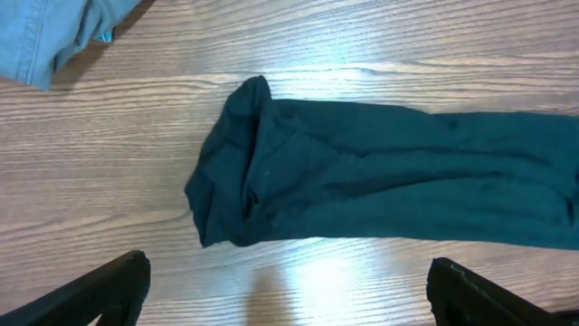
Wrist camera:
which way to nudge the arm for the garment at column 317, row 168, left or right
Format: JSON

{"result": "right"}

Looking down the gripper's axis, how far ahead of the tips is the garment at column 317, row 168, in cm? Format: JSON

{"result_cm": 26.2}

